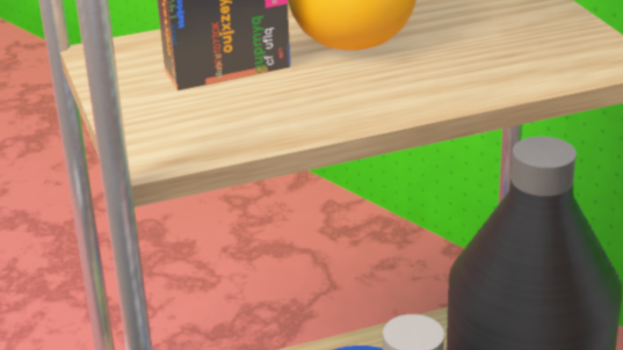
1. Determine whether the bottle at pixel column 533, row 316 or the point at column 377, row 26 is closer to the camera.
It looks like the bottle at pixel column 533, row 316 is nearer.
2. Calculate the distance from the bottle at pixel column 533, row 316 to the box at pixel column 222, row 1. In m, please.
I get 0.243 m.
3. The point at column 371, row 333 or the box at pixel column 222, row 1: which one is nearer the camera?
Looks like the box at pixel column 222, row 1.
